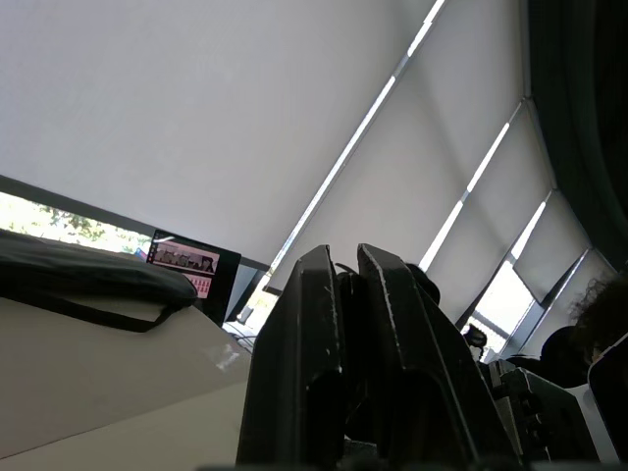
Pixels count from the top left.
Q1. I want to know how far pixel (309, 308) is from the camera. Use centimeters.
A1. approx. 6.6cm

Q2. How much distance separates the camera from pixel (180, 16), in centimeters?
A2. approx. 72.6cm

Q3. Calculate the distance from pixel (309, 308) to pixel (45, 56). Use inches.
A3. approx. 29.6in

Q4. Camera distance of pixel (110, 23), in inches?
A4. approx. 25.6in

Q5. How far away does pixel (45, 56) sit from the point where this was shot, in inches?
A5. approx. 24.0in

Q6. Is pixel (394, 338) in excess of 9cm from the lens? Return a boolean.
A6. false

